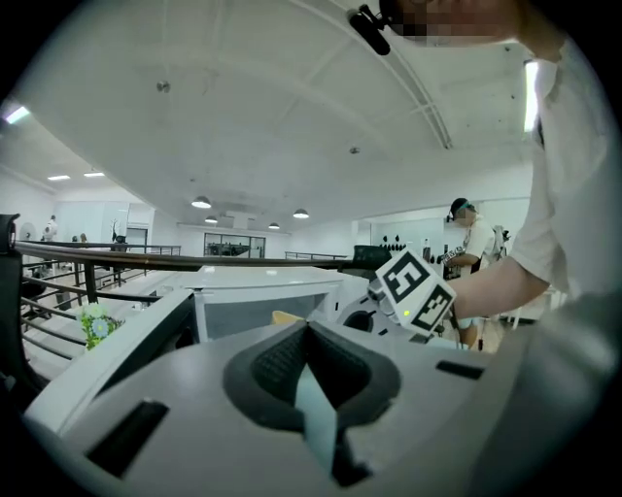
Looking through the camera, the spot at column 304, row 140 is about 2.79 metres away.
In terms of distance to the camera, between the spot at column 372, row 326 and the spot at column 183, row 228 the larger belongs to the spot at column 183, row 228.
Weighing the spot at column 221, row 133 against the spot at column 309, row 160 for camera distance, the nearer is the spot at column 221, row 133.
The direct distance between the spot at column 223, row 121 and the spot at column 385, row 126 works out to 3.10 metres.
